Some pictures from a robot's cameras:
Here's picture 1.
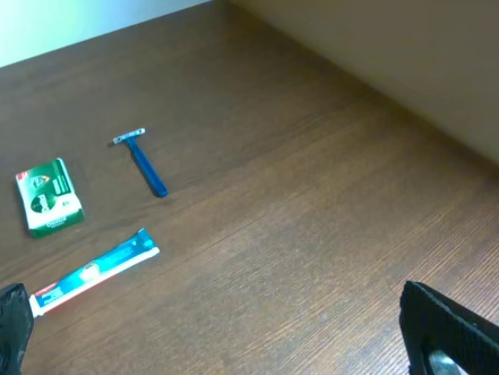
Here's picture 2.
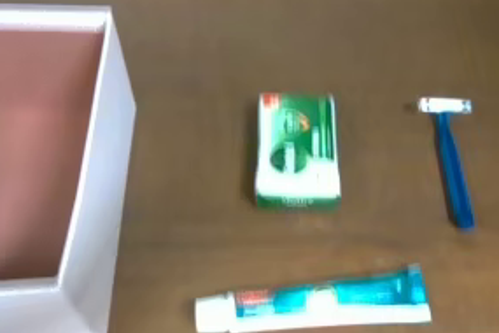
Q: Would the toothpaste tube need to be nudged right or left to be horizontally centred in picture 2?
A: left
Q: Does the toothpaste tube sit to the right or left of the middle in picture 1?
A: left
